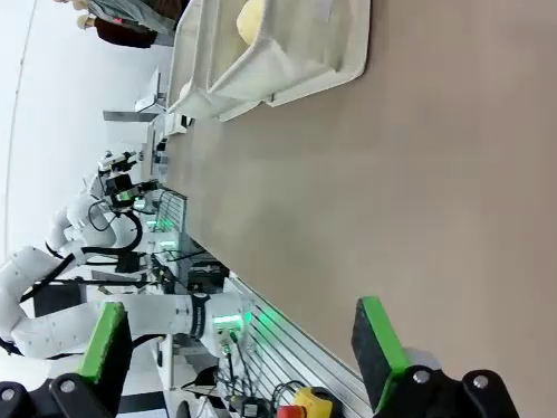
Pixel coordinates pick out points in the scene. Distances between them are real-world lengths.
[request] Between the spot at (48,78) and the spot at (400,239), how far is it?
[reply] Approx. 501.1 centimeters.
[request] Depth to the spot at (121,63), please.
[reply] Approx. 451.5 centimeters.
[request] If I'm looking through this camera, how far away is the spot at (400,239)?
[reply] Approx. 37.2 centimeters.
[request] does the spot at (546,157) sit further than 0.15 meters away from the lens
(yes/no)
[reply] Yes.
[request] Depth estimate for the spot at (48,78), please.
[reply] Approx. 414.8 centimeters.
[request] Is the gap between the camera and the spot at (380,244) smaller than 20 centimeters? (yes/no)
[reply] No.
